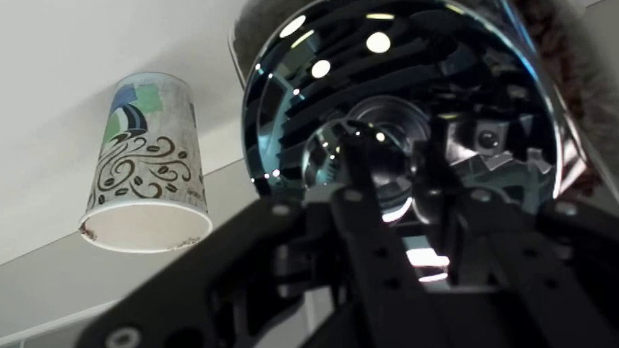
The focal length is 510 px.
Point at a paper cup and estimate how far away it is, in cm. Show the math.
Position in the image: (144, 217)
Opposite edges: (122, 80), (150, 252)
Apparent size = √((150 − 122)² + (252 − 80)²) = 174 px
Actual size ≈ 13.1 cm
Distance from the camera = focal length × actual size ÷ apparent size = 510 × 13.1 ÷ 174 = 38.4 cm
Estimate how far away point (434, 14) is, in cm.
18.0
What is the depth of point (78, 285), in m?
0.577
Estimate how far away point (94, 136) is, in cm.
44.2
